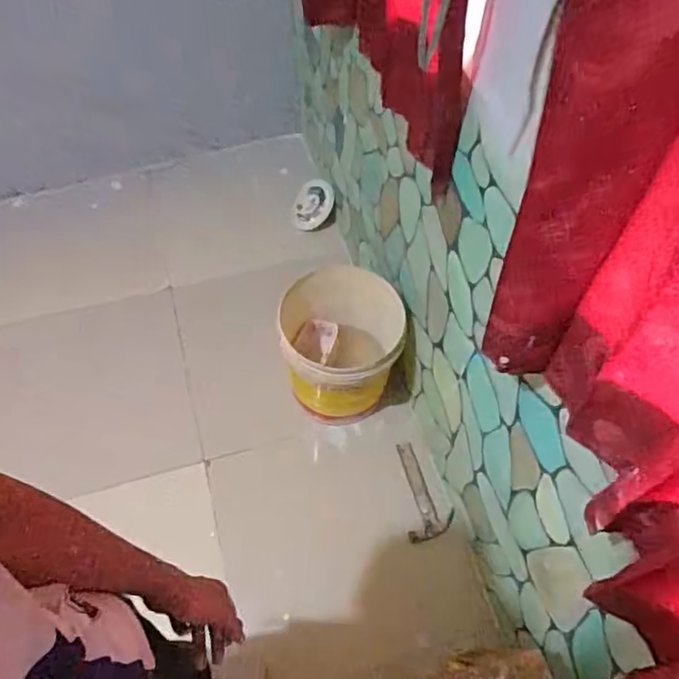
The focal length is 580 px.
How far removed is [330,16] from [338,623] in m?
1.38

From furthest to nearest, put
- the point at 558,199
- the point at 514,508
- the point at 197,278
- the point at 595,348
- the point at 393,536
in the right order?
1. the point at 197,278
2. the point at 393,536
3. the point at 514,508
4. the point at 595,348
5. the point at 558,199

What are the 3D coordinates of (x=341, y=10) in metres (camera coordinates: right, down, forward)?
(0.004, -0.703, 1.245)

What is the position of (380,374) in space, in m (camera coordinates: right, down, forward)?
(0.092, 0.079, 1.311)

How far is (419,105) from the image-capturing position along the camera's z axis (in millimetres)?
1110

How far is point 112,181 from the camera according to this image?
208.9 centimetres

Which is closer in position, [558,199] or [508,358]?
[558,199]

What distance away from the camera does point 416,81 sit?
107.1 cm

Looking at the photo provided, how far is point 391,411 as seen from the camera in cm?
159.2

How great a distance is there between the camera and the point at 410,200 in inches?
50.39

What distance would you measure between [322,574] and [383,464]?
0.31 m

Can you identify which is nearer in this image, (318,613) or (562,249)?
(562,249)

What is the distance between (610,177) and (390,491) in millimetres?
1091

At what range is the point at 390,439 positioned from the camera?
155.5cm

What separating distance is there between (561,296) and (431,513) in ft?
2.97

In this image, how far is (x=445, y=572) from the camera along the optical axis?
1382 millimetres

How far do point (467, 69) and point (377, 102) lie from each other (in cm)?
42.1

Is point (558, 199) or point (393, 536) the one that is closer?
point (558, 199)

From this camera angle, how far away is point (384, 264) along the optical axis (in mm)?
1508

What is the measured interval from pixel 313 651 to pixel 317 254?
3.716 ft

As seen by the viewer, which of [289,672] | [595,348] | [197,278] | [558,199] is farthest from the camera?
[197,278]

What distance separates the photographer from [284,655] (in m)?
1.29

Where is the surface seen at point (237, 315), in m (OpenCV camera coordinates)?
(-0.301, -0.070, 1.706)
